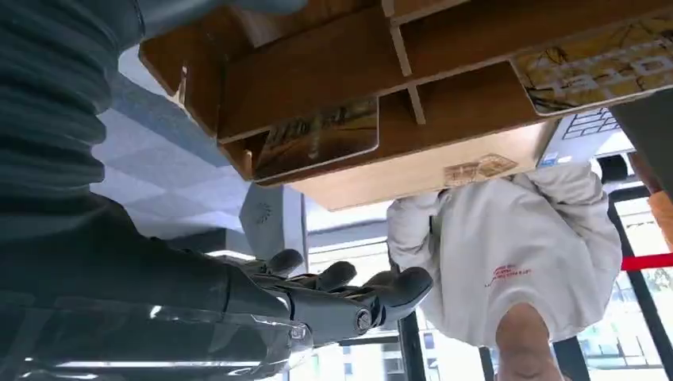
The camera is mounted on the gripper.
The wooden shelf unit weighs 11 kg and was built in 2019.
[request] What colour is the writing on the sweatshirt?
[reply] red
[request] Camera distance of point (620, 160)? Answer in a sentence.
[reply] The camera is separated from point (620, 160) by 0.897 meters.
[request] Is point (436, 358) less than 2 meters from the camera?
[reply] No
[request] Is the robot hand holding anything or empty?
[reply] empty
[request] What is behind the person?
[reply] large windows
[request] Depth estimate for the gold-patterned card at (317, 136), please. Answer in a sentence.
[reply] The gold-patterned card at (317, 136) appears at a camera distance of 0.149 meters.
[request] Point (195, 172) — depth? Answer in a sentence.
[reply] Point (195, 172) has a depth from the camera of 2.151 meters.
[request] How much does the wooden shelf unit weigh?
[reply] 11 kg
